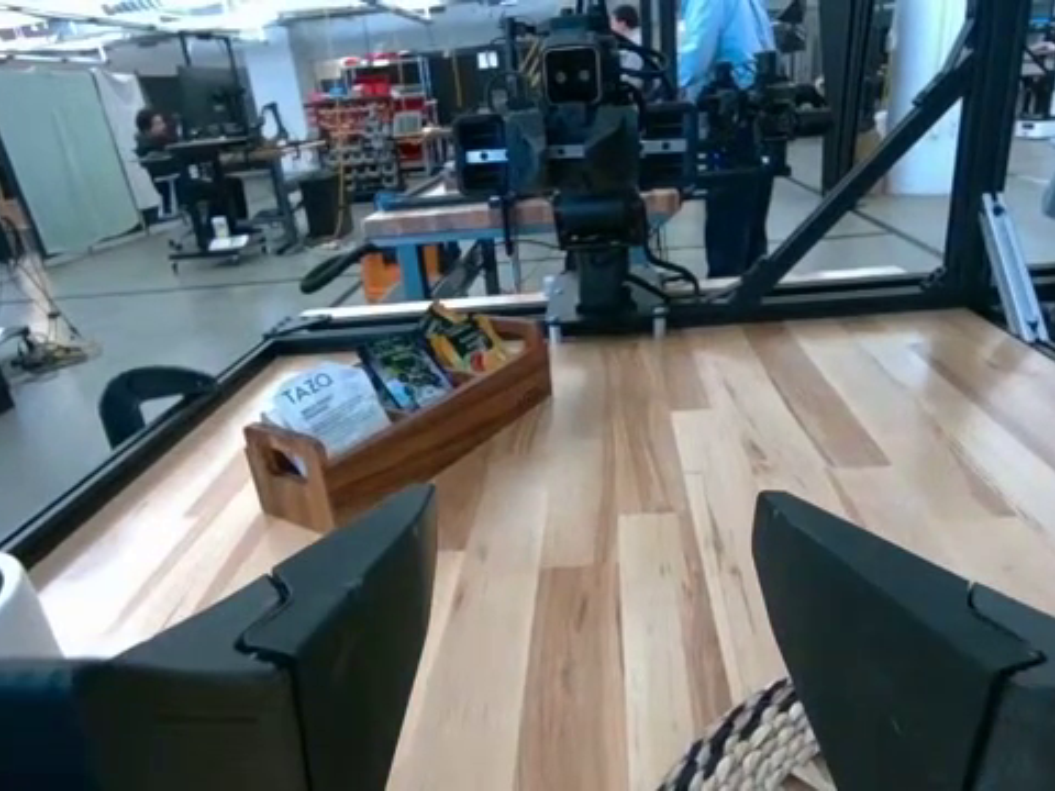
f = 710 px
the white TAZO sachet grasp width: 6.1 cm
